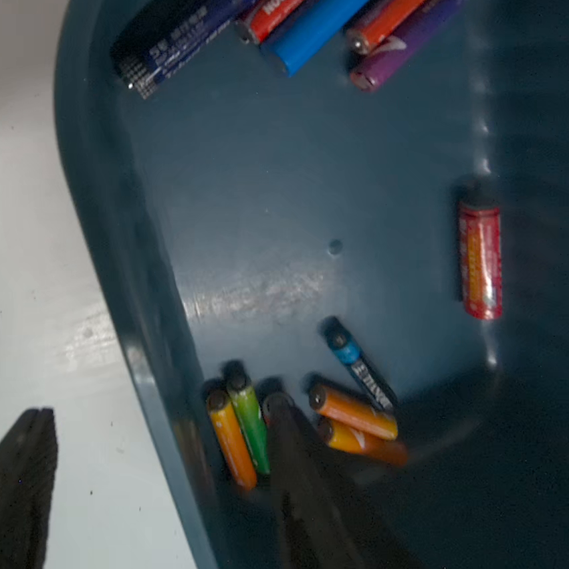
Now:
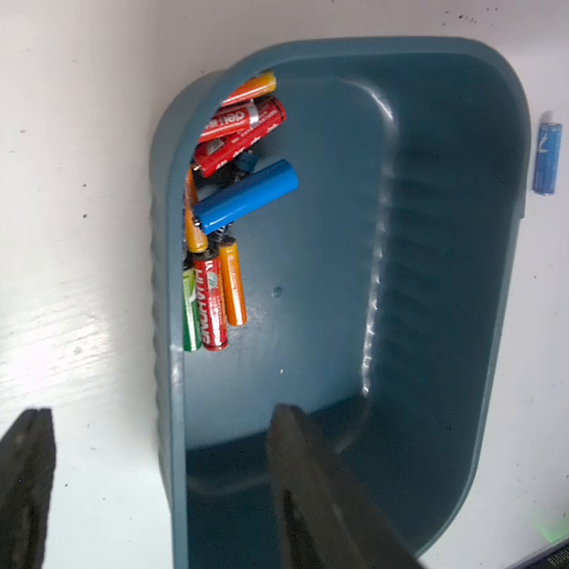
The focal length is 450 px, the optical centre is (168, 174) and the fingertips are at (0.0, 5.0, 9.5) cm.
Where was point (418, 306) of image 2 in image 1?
[557, 232]
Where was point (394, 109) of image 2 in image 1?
out of view
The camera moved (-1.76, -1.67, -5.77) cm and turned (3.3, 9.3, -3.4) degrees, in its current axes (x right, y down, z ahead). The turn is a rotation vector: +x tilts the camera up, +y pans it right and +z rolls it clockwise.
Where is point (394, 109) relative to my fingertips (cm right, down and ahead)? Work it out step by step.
Match in image 1: out of view, so can't triangulate
Estimated depth ≈ 23.5 cm
Right of the camera ≈ 11.9 cm
Down from the camera ≈ -3.2 cm
Offset = (right, down, depth) − fingertips = (11.9, -3.2, 23.5) − (0.0, 5.0, 9.5) = (11.9, -8.2, 14.0) cm
Would closing now pinch that exact spot? no
